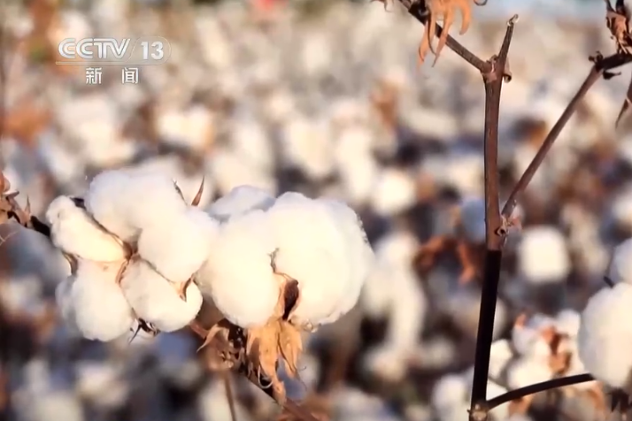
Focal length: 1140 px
The range from the camera to the brown stem seen at x=566, y=114 is 427 millimetres.
Measured from the camera, the sunlit cotton boll seen at x=319, y=256 is 349 millimetres away.
Point x=274, y=332 appears at a camera distance of 359 millimetres.
Between the brown stem seen at x=566, y=114 and the sunlit cotton boll seen at x=319, y=256, the distance is 125 millimetres.
Point x=236, y=337 has a depth from the camera of 364 millimetres.
Along the camera's viewing axis, point x=244, y=300 is 342 millimetres out.
Point x=281, y=230 and point x=236, y=337 are 42 millimetres apart.
